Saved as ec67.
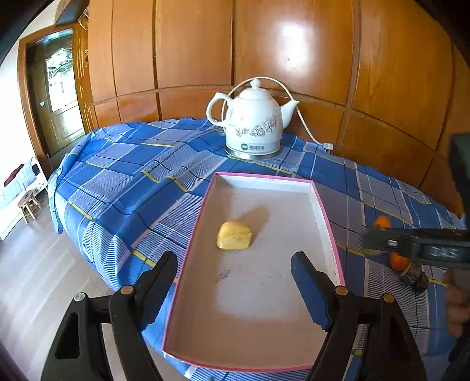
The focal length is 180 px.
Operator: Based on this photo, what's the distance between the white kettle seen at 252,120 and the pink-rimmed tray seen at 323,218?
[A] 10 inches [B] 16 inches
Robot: [A] 10 inches
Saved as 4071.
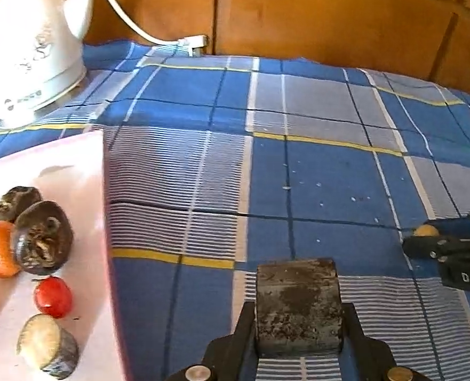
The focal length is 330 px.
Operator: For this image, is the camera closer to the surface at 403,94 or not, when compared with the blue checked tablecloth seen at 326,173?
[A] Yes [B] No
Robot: [B] No
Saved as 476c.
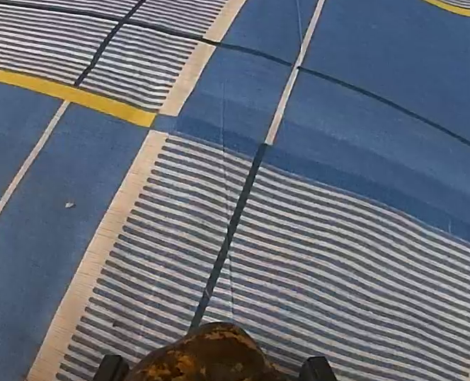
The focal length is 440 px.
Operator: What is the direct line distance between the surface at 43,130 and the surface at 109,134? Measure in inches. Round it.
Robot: 1 inch
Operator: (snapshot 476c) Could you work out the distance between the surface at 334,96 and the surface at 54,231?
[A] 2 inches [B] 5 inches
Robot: [B] 5 inches
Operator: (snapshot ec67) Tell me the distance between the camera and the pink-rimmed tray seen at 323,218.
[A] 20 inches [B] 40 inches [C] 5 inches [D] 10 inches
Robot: [D] 10 inches
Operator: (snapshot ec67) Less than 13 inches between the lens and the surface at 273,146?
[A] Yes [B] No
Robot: [B] No
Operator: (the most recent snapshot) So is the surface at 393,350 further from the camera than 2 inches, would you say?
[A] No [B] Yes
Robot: [B] Yes
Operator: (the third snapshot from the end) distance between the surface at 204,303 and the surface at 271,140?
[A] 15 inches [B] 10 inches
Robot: [A] 15 inches
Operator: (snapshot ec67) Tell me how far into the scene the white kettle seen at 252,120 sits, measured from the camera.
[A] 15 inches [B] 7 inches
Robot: [A] 15 inches
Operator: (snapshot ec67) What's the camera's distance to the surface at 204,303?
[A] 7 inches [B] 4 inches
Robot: [A] 7 inches
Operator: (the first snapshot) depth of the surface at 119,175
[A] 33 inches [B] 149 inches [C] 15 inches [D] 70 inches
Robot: [C] 15 inches
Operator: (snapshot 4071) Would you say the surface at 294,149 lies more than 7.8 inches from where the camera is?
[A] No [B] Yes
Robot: [B] Yes
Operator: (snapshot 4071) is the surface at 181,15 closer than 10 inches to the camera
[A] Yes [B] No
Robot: [B] No
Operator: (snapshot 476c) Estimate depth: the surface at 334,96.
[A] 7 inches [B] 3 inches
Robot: [A] 7 inches
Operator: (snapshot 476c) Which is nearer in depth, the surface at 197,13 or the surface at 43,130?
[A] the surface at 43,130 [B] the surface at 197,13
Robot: [A] the surface at 43,130
